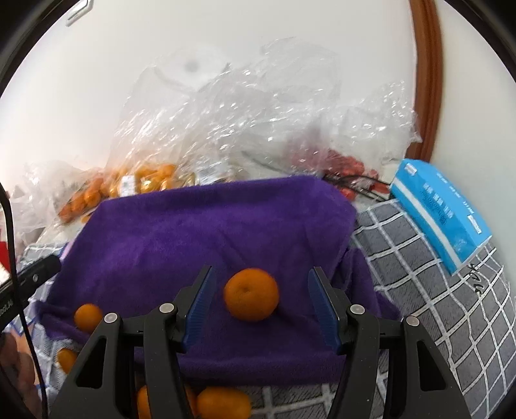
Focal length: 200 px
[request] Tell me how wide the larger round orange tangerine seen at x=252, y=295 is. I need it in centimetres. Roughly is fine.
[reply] about 4 centimetres
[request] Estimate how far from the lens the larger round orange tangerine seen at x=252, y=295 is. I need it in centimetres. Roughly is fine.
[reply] about 13 centimetres
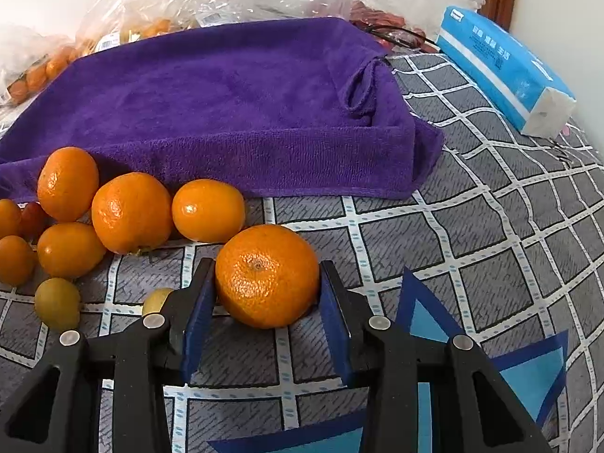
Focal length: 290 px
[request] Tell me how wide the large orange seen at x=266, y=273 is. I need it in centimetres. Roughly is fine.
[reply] about 4 centimetres
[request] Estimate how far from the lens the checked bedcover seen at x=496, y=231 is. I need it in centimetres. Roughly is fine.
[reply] about 12 centimetres
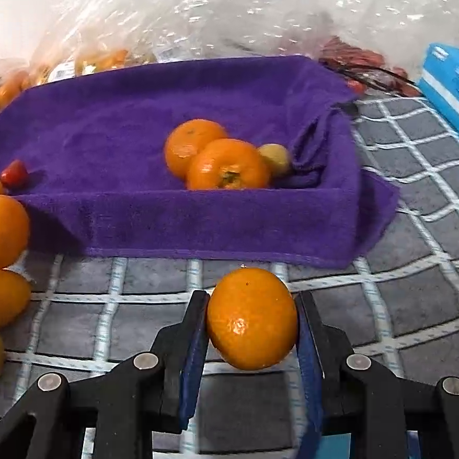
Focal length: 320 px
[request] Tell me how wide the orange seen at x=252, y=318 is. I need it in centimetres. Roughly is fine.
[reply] about 3 centimetres
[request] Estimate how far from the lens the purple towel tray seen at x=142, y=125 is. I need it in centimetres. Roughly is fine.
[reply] about 26 centimetres
